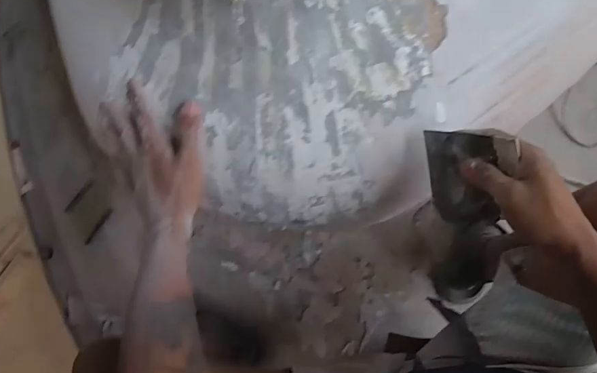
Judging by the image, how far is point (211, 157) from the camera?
44.1cm

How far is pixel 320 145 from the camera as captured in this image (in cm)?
42.4

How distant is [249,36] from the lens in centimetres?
40.2

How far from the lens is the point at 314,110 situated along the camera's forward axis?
41.6 cm

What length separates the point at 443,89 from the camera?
1.355ft

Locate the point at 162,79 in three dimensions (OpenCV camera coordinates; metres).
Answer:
(-0.159, -0.117, 0.449)

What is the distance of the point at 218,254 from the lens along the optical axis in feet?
2.673

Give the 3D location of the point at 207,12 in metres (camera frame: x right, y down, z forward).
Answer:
(-0.099, -0.173, 0.395)

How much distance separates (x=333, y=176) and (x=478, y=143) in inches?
6.01

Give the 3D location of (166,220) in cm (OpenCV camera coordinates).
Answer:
(-13.0, 3.5, 39.5)

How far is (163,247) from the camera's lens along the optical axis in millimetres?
380

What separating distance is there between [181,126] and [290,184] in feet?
0.429

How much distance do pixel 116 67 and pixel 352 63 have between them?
0.945 ft

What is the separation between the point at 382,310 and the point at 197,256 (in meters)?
0.377

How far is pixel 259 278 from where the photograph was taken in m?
0.802

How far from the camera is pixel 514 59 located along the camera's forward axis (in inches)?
16.67

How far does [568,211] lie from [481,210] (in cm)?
9.6
